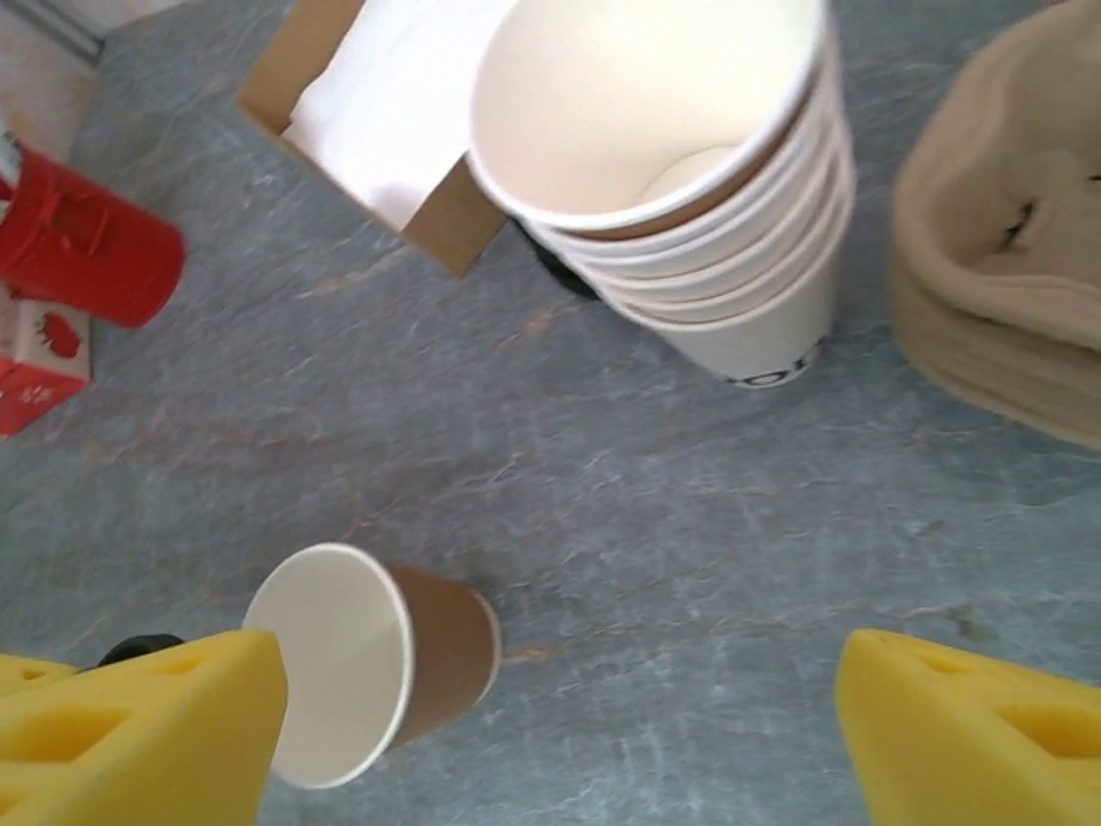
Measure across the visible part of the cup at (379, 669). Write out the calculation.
Real size: about 7.3 cm
Endpoints: (356, 550), (395, 747)
Size in pixels = sqrt((395 - 356)^2 + (747 - 550)^2) = 201 px
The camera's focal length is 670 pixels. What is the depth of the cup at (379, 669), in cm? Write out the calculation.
Distance from the camera = focal length * real size / size in pixels = 670 * 7.3 / 201 = 24.3 cm
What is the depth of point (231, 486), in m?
0.433
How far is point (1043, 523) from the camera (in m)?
0.247
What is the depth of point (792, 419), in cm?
29.5
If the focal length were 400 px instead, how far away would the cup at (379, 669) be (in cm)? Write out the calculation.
Distance from the camera = focal length * real size / size in pixels = 400 * 7.3 / 201 = 14.5 cm
